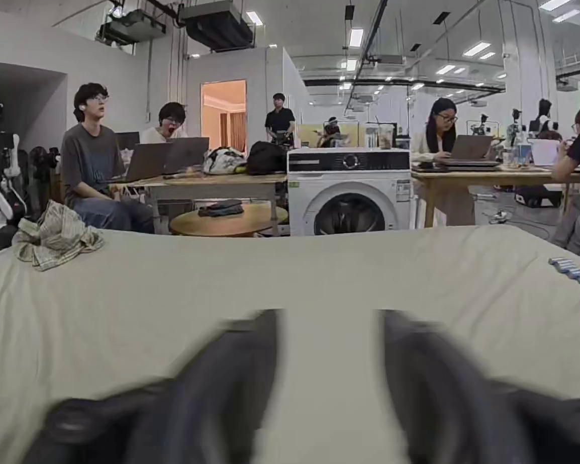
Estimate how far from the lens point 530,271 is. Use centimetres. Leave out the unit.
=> 53
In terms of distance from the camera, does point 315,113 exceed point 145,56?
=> Yes
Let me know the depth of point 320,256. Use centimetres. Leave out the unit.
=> 80
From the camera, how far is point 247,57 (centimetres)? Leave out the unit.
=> 543
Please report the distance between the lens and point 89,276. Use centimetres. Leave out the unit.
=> 66
